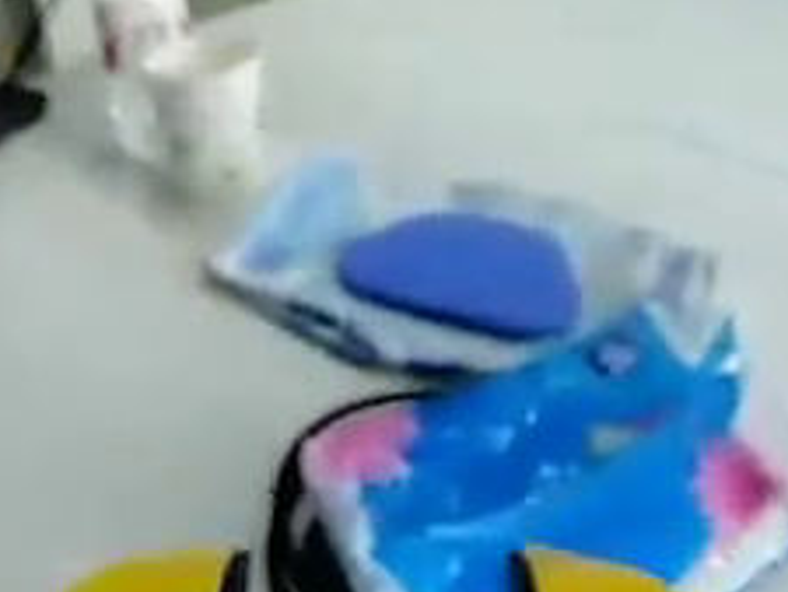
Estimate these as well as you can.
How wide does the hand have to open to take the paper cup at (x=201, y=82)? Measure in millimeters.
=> 54 millimeters
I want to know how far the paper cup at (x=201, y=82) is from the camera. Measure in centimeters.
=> 36.2 centimeters
